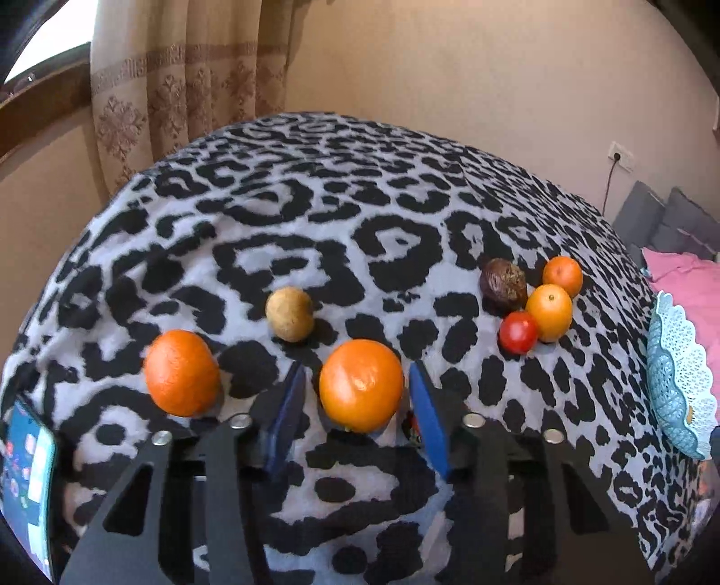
Determine the physical width of the small tan round fruit at pixel (288,307). [centimetres] Round it. Write numbers in words. -> Two centimetres
Work out whether the dark wrinkled fruit at pixel (503,285) or the large orange at pixel (548,303) is the more distant one. -> The dark wrinkled fruit
From this vantage point, how far off is the small tan round fruit at pixel (288,307), in centimetres? Round it. Write numbers in words. -> Thirteen centimetres
